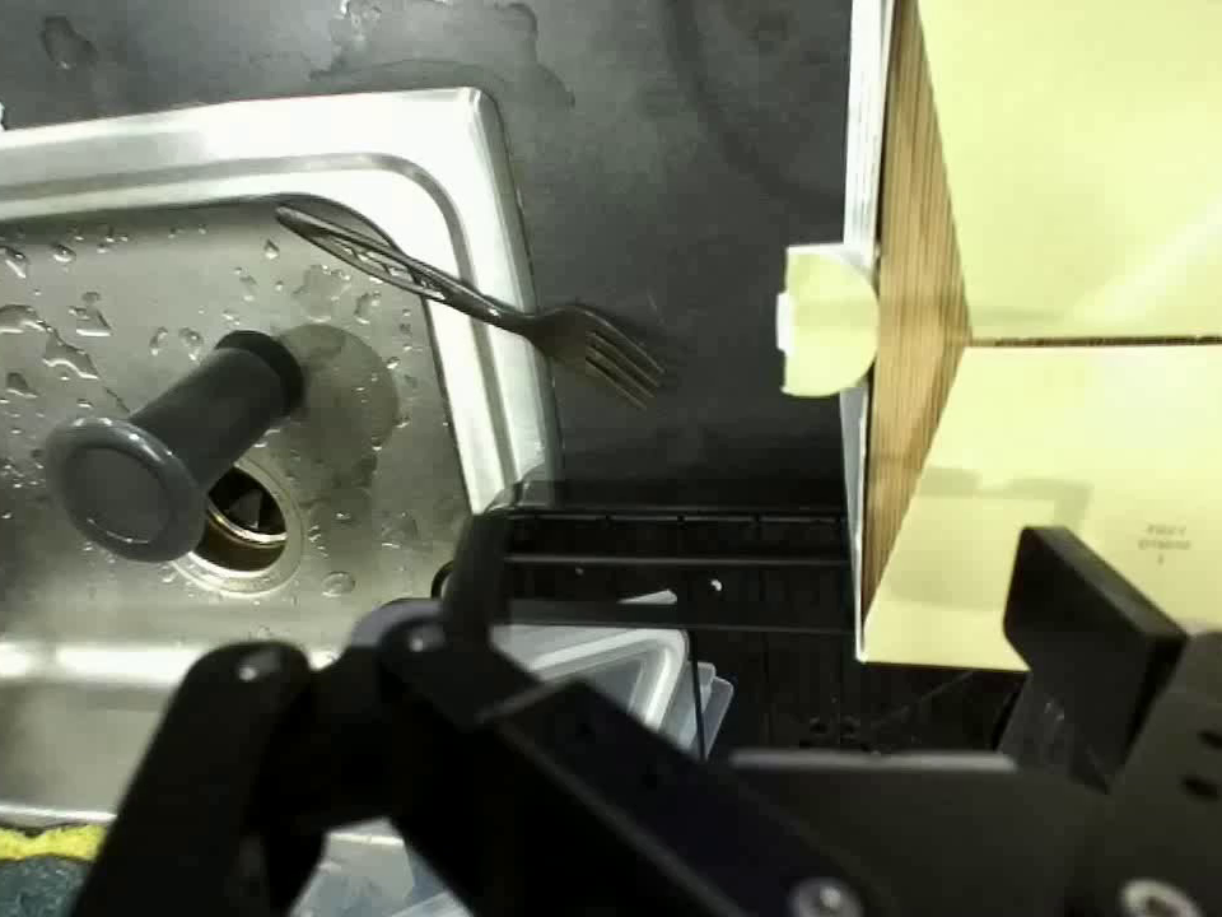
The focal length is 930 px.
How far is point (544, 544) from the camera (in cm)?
32.3
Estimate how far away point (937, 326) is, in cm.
17.3
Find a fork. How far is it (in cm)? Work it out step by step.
Position in the image: (570, 333)
Edges: (350, 229), (661, 381)
Size in pixels = sqrt((661 - 350)^2 + (381 - 229)^2) = 346 px
True size ≈ 12.9 cm
Distance = focal length * true size / size in pixels = 930 * 12.9 / 346 = 34.7 cm
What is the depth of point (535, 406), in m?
0.365
